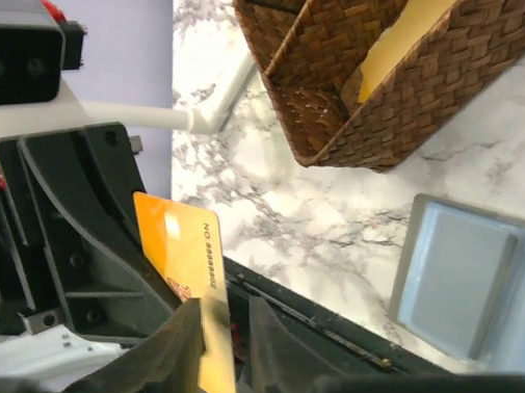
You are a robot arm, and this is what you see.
Input: In the picture, is moving to the gold credit card located at (180,234) from the centre a move towards or away from the right edge?
Output: Away from
Input: Suppose the image is mirrored so that its top and bottom trade places. Is the gold credit card located at (180,234) then on the right or left side?
Output: Left
